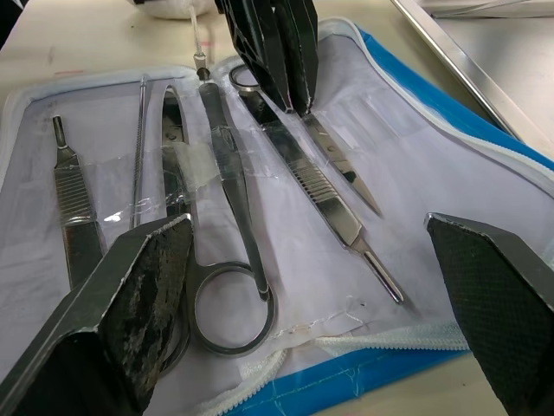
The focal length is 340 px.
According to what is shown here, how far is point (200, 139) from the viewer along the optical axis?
13.8 centimetres

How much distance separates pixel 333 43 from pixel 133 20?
6.02 inches

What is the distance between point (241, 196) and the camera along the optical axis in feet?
0.375

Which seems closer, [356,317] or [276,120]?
[356,317]

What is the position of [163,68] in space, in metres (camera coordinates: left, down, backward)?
(0.060, -0.071, -0.177)

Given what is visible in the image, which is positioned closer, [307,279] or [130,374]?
[130,374]

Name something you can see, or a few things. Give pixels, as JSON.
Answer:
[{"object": "ring handles", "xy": [228, 312]}]

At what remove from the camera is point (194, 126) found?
145mm

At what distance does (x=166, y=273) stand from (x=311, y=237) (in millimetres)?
48

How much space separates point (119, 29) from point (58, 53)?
0.044 m

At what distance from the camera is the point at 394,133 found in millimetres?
134

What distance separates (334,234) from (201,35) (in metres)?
0.171

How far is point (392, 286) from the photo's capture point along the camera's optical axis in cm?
9.5

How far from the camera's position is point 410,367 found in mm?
82

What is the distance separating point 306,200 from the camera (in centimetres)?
11.8

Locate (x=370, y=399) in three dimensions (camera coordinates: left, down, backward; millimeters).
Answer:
(-22, 46, -79)

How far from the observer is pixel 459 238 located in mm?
81
